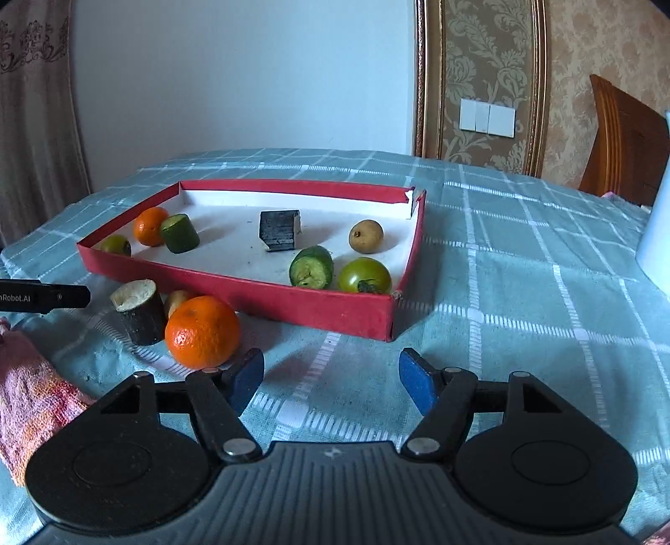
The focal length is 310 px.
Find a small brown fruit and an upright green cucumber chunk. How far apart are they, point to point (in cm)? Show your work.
Small brown fruit: pixel (366, 236), depth ~ 25.6 cm
Upright green cucumber chunk: pixel (180, 233), depth ~ 26.9 cm
Gap in the image plane ~ 17.1 cm
Depth gap = 26.9 - 25.6 = 1.3 cm
Straight-line distance = sqrt(gap in the image plane**2 + depth gap**2) = sqrt(17.1**2 + 1.3**2) = 17.1 cm
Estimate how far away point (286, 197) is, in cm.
35.4
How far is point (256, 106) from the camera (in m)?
0.83
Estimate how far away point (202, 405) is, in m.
0.07
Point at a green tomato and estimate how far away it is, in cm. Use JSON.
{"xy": [116, 244], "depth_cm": 24.3}
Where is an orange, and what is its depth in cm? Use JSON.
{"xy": [149, 225], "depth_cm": 27.6}
